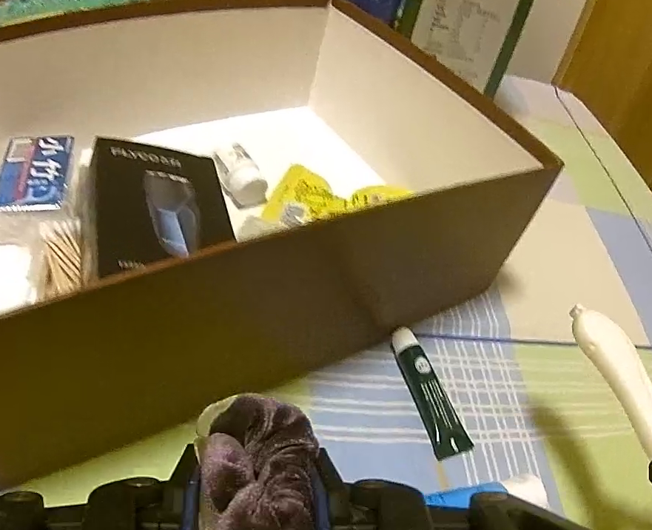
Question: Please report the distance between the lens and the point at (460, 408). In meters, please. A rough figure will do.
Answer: 0.32 m

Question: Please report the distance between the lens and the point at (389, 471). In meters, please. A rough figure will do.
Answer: 0.28 m

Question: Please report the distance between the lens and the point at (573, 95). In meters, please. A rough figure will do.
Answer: 0.75 m

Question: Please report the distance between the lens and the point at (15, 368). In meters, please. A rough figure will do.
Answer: 0.16 m

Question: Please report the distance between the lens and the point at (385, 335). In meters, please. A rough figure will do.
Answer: 0.33 m

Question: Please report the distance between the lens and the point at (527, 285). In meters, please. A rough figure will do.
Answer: 0.41 m

